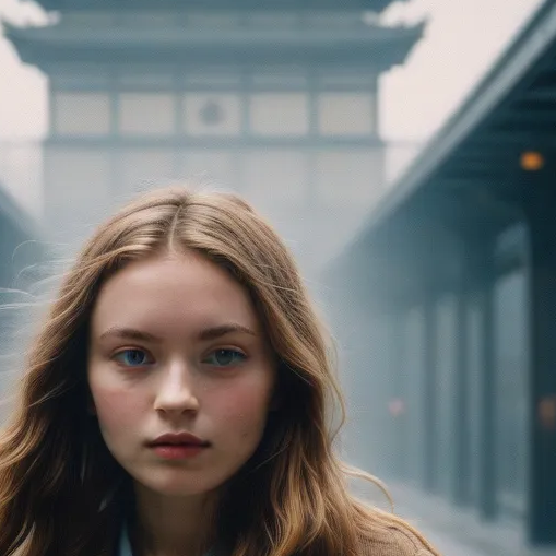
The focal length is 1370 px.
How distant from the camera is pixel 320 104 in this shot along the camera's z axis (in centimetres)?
4861

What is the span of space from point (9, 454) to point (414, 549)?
0.64m

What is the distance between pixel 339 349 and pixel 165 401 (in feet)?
1.69

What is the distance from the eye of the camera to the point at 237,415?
184 cm

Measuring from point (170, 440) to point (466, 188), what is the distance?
16243 mm

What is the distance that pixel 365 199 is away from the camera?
155ft

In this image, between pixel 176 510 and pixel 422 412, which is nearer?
pixel 176 510

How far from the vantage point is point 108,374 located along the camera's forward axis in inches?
73.2

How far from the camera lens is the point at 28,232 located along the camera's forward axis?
80.3 feet

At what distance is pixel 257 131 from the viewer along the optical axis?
47.3 meters

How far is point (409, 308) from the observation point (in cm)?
2911

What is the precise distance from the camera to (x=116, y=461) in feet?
7.03

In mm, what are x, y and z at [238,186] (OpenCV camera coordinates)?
(-1335, -3085, 46435)

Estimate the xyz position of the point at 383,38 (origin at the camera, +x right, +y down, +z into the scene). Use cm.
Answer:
(367, -832, 4858)

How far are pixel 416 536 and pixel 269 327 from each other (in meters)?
0.38

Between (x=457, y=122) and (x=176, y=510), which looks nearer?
(x=176, y=510)

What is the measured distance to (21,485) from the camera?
2.07 m

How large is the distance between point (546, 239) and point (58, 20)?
3490cm

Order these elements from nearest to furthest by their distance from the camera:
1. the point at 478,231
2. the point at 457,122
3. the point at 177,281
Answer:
the point at 177,281 < the point at 457,122 < the point at 478,231

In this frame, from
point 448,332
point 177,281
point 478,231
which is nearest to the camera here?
point 177,281

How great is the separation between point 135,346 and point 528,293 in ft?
48.7

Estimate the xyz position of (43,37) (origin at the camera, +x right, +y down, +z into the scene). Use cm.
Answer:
(-792, -809, 4637)
